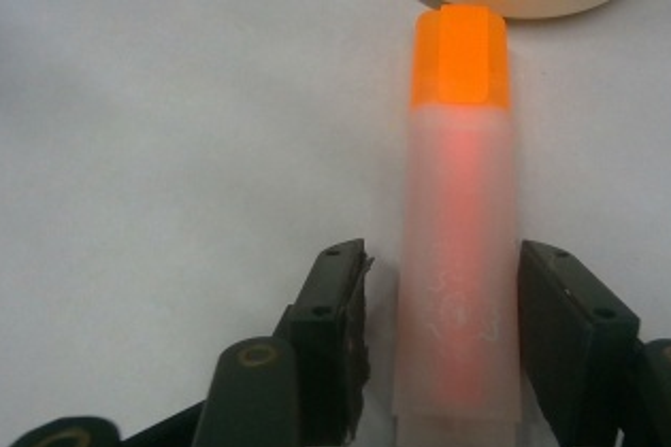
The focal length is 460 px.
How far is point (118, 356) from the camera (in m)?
0.106
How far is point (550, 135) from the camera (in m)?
0.130
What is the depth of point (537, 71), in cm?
13.8
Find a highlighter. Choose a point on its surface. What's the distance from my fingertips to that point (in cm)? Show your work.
Where the fingertips would meet: pixel (432, 282), depth ≈ 11.2 cm
Highlighter: pixel (456, 377), depth ≈ 9.0 cm
Forward = object depth − fingertip depth = 9.0 − 11.2 = -2.2 cm
Right of the fingertips ≈ 0.3 cm
Down from the fingertips ≈ 1.7 cm
Total distance = √(forward² + right² + down²) = √((-2.2)² + 0.3² + 1.7²) = 2.8 cm
